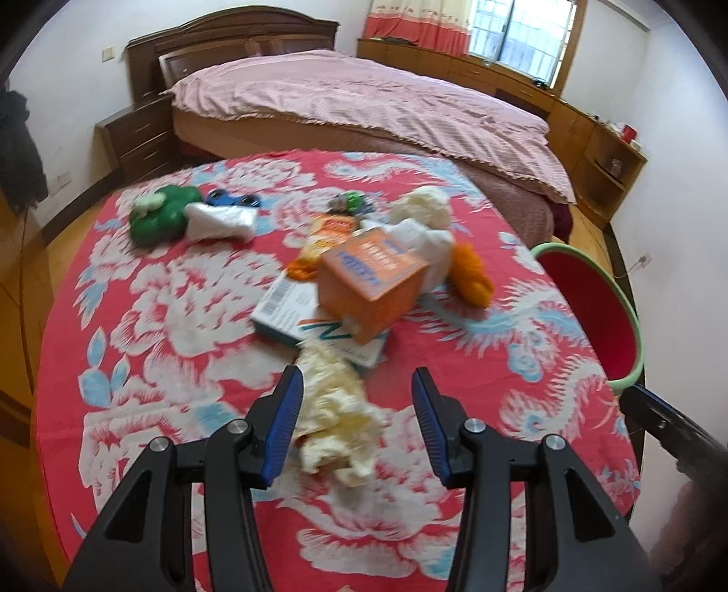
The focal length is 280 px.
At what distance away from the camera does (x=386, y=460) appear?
0.493 feet

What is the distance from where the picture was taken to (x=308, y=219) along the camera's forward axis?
275 millimetres

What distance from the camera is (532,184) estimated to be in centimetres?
60.9

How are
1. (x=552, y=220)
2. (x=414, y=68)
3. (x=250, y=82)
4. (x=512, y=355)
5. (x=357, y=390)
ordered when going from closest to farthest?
(x=357, y=390) → (x=512, y=355) → (x=552, y=220) → (x=250, y=82) → (x=414, y=68)

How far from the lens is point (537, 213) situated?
0.640m

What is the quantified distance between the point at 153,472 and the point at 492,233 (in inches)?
14.01

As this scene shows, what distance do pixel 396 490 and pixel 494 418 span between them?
8.5 centimetres

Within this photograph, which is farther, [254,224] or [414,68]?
[414,68]

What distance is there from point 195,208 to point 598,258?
2.136 metres

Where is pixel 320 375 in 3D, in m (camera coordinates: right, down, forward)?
(-0.021, 0.039, 0.142)

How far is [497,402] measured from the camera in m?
0.178

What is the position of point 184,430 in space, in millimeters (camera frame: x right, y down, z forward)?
(-115, 84, 141)

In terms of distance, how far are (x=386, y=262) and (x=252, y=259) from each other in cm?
13.6

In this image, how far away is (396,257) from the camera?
6.28 inches

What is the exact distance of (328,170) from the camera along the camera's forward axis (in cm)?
34.4

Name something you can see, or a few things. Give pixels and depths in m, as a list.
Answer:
- crumpled cream wrapper [335,410]: 0.133 m

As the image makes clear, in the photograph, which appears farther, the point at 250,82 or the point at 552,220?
the point at 250,82

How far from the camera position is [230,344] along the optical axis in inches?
7.22
